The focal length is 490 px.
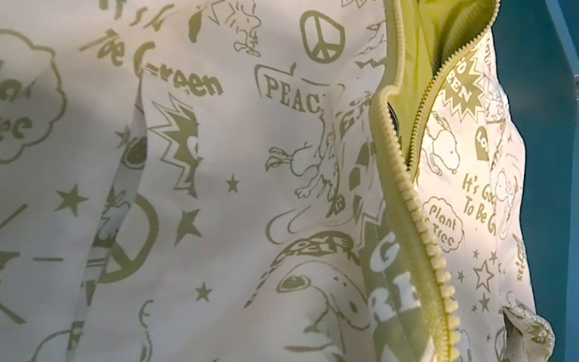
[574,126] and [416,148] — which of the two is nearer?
[416,148]

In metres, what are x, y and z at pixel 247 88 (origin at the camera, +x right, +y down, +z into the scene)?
(-0.016, -0.039, 0.240)

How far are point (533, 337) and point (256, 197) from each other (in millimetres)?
381

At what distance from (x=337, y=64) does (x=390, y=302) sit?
0.657 ft

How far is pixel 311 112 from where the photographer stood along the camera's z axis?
261 mm

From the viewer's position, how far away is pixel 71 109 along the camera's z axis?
7.13 inches

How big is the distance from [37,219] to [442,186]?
0.262 m

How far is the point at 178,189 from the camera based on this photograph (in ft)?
0.672

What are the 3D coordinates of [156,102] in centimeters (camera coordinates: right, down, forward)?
(-4.5, -2.6, 20.3)

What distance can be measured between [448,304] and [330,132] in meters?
0.169

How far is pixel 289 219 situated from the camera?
236 mm

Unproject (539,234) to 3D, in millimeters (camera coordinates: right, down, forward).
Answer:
(322, 66, 575)

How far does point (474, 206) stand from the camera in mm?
382

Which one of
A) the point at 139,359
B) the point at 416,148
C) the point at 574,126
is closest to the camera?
the point at 139,359

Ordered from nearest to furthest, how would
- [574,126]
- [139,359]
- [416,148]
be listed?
[139,359] < [416,148] < [574,126]

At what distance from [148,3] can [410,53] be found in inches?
7.86

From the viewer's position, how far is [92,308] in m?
0.190

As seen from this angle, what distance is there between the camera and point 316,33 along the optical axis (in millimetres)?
282

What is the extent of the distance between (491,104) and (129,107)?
1.060 ft

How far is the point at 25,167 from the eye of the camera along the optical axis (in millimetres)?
176

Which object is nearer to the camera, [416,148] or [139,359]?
[139,359]

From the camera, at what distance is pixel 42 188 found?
0.592ft
